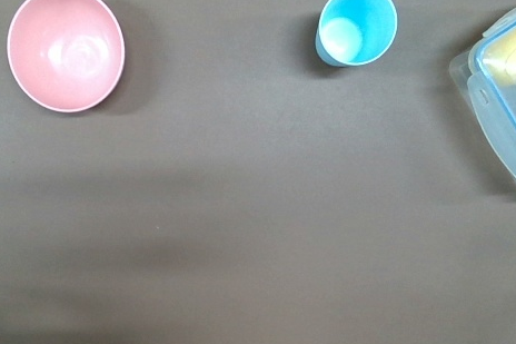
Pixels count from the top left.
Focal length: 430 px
In a per-half count of items, which half's total, right or left, does the sky-blue cup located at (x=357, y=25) add to? Answer: right
Splitting the image down the middle, would the left piece hold more or less of the sky-blue cup than the right piece? Answer: less
If the robot kept only the right half of the image, would the pink bowl located at (x=66, y=41) still be visible? Answer: no
Is the pixel column number of the pink bowl located at (x=66, y=41) lower than that of the image's centre column? Answer: yes
